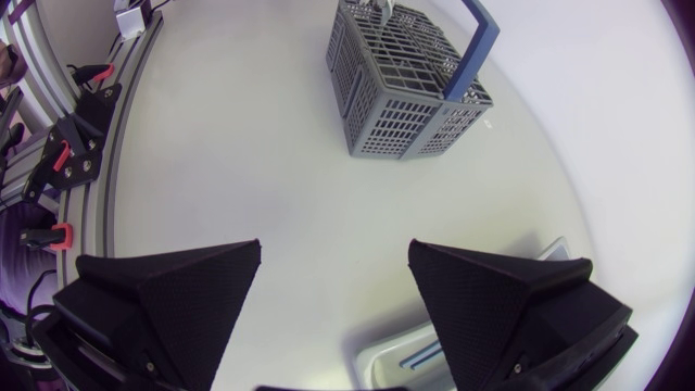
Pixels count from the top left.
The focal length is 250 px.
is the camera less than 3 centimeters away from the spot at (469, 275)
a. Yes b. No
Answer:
b
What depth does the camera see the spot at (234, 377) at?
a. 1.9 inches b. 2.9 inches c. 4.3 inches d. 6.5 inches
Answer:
d
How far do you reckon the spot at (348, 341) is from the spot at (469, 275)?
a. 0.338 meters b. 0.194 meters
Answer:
b
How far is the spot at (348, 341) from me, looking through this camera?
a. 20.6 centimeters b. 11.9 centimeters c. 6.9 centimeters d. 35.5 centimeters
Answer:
a
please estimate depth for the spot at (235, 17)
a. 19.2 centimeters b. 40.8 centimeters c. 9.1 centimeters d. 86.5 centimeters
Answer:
b
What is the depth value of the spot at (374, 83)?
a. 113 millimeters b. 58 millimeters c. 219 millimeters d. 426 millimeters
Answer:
c
